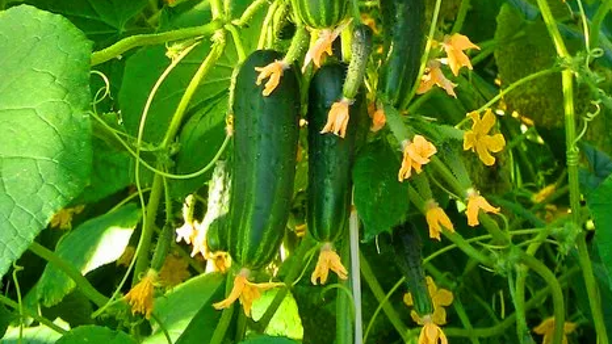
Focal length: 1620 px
the cucumber at (263,163) real width: 31 millimeters
object length the cucumber at (263,163): 111 millimeters
length of the yellow flower at (243,293): 36 millimeters
Euclidean the cucumber at (263,163)–the yellow flower at (243,293): 72 millimeters
